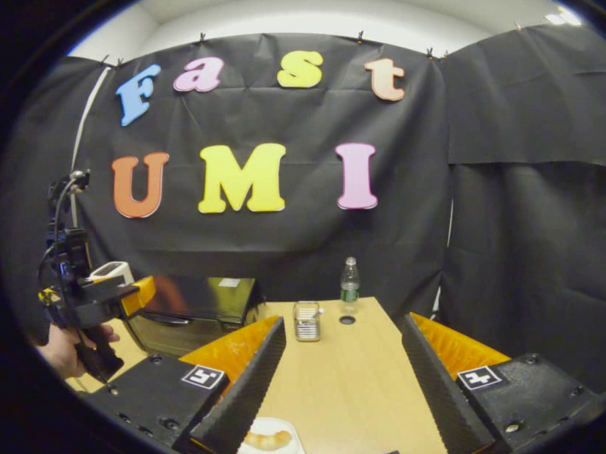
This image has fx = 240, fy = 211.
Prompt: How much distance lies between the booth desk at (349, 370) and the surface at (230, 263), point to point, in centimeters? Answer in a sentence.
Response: The surface at (230, 263) lies at a distance from the booth desk at (349, 370) of about 66.0 centimetres.

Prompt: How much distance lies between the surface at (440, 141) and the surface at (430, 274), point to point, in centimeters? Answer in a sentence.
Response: The surface at (430, 274) lies at a distance from the surface at (440, 141) of about 74.0 centimetres.

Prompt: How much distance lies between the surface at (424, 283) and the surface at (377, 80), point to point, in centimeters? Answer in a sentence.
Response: The surface at (377, 80) lies at a distance from the surface at (424, 283) of about 114.6 centimetres.

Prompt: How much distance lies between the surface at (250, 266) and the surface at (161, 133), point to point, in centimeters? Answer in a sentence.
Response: The surface at (161, 133) lies at a distance from the surface at (250, 266) of about 76.3 centimetres.

